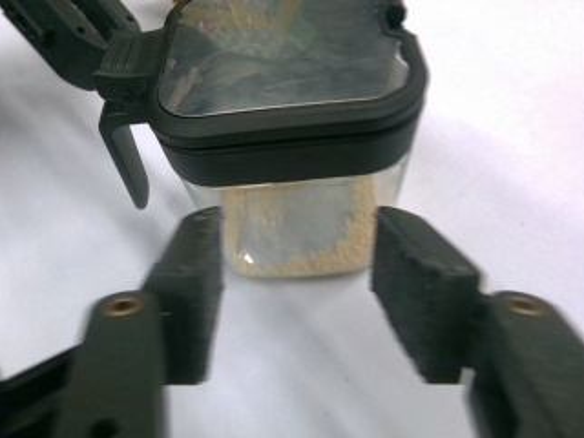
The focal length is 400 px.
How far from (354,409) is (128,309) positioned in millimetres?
101

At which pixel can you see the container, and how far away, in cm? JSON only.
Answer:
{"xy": [283, 73], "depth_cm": 10.7}

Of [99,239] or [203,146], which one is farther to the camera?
[99,239]

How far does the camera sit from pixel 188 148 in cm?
9.9

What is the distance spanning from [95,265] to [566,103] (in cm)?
24.7

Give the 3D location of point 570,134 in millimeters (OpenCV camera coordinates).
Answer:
(134, -41, 199)

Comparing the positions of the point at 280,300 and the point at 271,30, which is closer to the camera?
the point at 271,30

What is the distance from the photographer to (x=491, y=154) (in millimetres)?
196

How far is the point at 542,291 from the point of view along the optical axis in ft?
0.515

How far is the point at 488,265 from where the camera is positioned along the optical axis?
0.539 ft

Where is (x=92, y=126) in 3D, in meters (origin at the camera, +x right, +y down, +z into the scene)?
(-0.121, -0.056, 0.231)

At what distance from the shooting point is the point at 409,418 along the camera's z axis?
0.445 feet

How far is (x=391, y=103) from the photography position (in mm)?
96

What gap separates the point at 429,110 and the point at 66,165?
20.2cm

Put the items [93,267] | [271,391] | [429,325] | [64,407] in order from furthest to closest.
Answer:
1. [93,267]
2. [271,391]
3. [429,325]
4. [64,407]

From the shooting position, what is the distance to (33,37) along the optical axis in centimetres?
14.6

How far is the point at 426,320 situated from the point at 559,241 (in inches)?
4.92

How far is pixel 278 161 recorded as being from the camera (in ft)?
0.332
